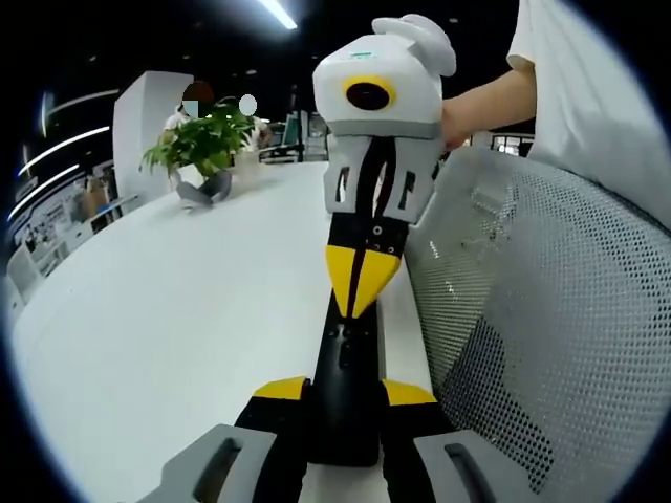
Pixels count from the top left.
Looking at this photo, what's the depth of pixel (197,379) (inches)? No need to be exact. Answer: 5in.
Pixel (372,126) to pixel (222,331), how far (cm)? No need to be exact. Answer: 19cm.
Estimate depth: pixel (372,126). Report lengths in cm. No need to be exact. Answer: 12cm.
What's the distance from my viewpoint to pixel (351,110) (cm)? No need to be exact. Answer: 11cm.
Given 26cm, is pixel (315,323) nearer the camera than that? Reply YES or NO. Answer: YES.
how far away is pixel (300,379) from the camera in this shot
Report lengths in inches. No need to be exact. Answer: 4in.
